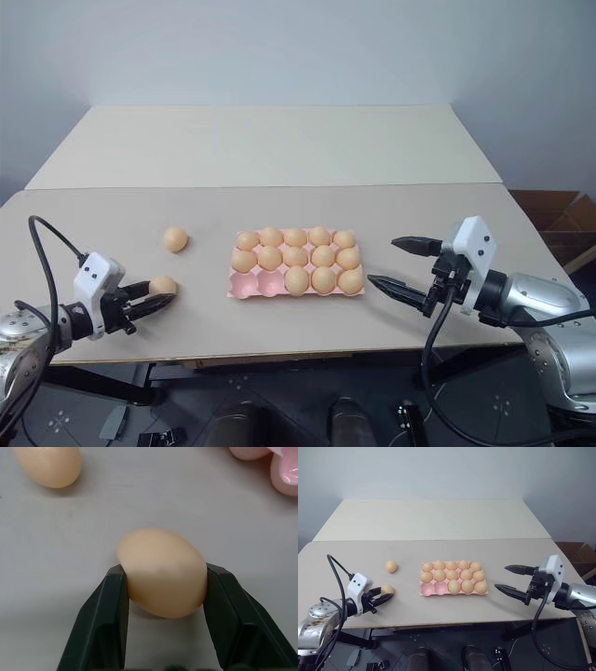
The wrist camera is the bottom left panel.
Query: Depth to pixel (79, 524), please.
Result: around 12.0 cm
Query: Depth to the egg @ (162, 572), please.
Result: around 8.0 cm
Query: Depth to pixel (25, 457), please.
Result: around 11.0 cm
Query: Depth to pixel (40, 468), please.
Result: around 11.1 cm
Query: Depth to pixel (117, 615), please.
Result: around 6.3 cm
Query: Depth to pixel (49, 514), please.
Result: around 12.1 cm
